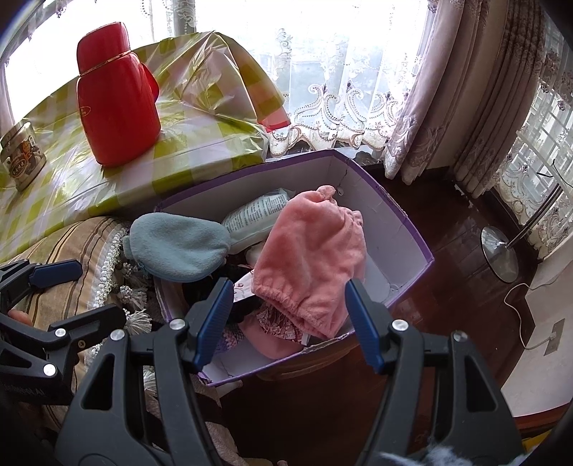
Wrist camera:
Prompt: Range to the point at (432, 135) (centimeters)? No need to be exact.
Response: roughly 82 centimeters

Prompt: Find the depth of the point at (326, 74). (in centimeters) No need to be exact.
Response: roughly 75 centimeters

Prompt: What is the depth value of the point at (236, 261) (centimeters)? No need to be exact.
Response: roughly 29 centimeters

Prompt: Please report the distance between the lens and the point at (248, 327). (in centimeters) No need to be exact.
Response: roughly 23 centimeters

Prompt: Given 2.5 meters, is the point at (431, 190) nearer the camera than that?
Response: yes

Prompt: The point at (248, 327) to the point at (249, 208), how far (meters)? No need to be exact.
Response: roughly 0.15 meters

